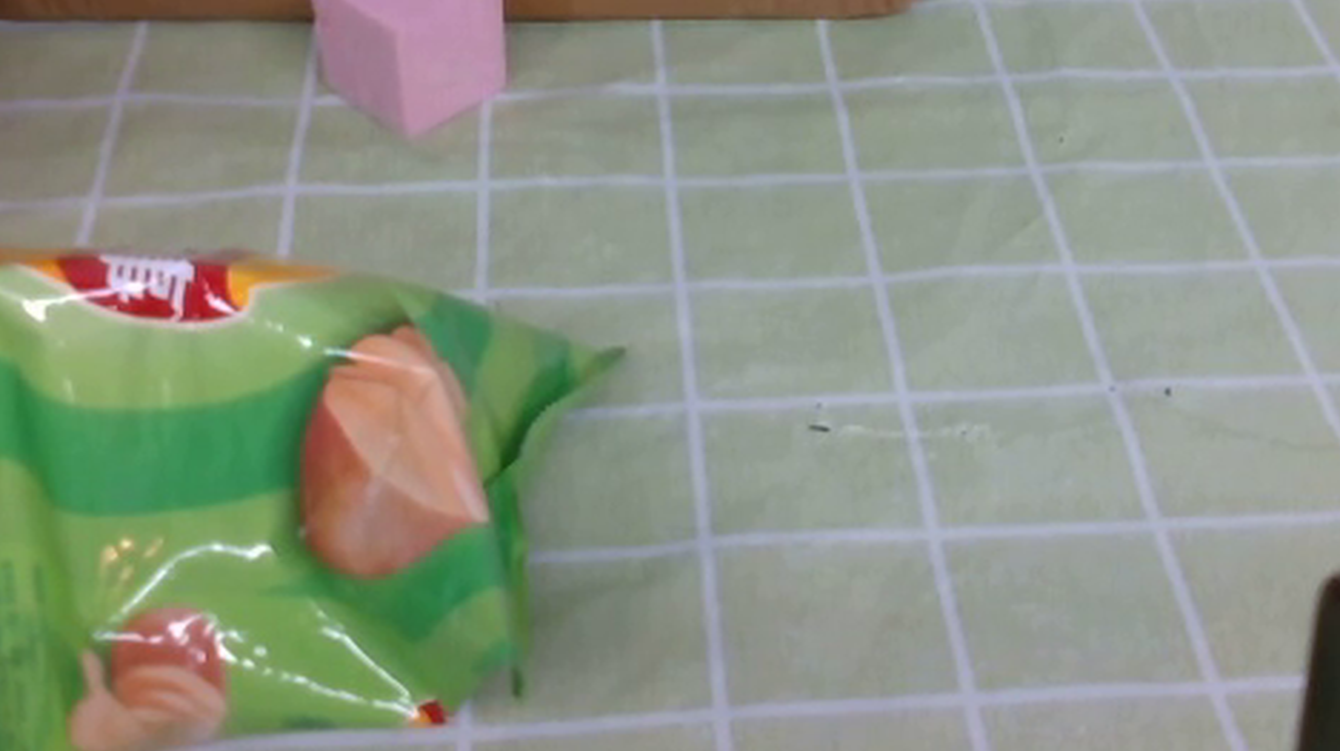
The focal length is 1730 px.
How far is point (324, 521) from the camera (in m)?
0.30
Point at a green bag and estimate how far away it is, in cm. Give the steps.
Pixel: (155, 498)
Edges: (228, 258), (228, 735)
Apparent size = 735 - 258 = 477 px
Actual size ~ 9.0 cm
Distance = focal length * actual size / apparent size = 1730 * 9.0 / 477 = 32.6 cm
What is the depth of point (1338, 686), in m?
0.11
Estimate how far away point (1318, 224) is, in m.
0.46
